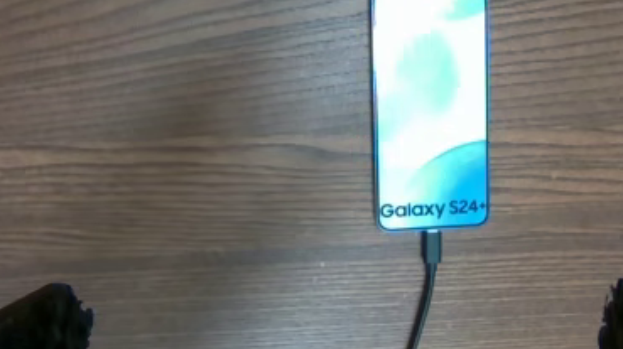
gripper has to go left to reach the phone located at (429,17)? Nope
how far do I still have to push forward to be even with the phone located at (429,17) 26.9 cm in the pointing direction.
